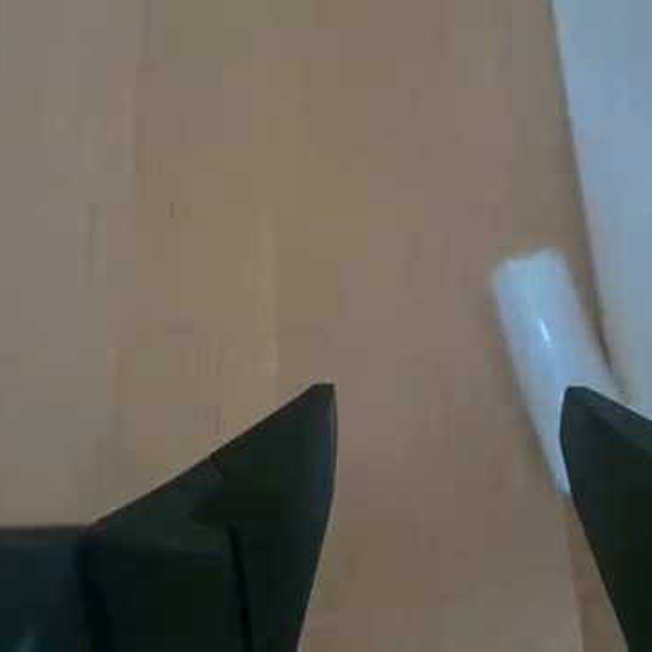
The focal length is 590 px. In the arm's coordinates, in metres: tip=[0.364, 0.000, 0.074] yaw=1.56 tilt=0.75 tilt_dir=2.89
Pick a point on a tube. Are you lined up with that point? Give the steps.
Tube: pixel (536, 345)
Going straight down, the gripper lands at: (374, 471)
Error right in the image ≈ 0.048 m
Error up in the image ≈ 0.038 m
Image right, in the arm's axes = (cos(yaw), sin(yaw)) = (cos(1.56), sin(1.56)) = (0.011, 1.000)
Image up, in the arm's axes = (-sin(yaw), cos(yaw)) = (-1.000, 0.011)
Move = error right × image right + error up × image up = 0.048 × (0.011, 1.000) + 0.038 × (-1.000, 0.011) = (-0.037, 0.048) m
Target = tip + move = (0.364, 0.000) + (-0.037, 0.048) = (0.327, 0.048) m
Distance to move = √((-0.037)² + 0.048²) = 0.061 m
Lined up (within 0.02 m)? 0.061 ≥ 0.02, so no
